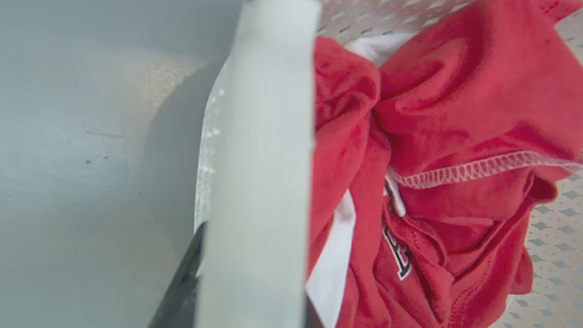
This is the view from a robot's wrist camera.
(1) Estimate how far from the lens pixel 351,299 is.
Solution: 16.1 centimetres
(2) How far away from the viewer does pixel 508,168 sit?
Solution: 16.5 centimetres
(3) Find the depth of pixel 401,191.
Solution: 17.9 centimetres
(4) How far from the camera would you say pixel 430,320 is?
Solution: 17.4 centimetres
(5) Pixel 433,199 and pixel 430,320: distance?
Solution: 5.7 centimetres
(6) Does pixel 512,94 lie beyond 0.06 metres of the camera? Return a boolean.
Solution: True
